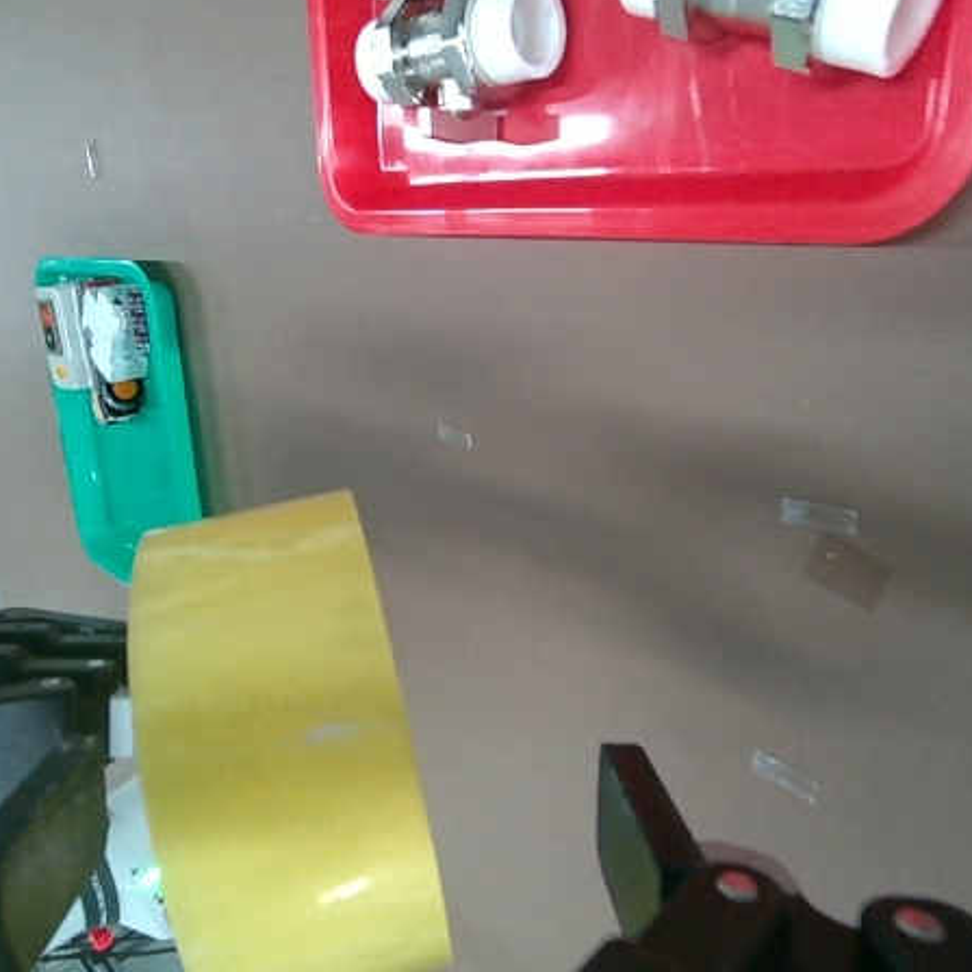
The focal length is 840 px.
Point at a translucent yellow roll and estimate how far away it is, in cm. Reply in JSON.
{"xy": [272, 734], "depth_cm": 14.9}
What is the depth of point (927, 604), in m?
0.32
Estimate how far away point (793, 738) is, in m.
0.38
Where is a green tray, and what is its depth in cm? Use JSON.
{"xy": [133, 471], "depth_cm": 85.5}
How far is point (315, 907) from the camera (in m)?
0.15
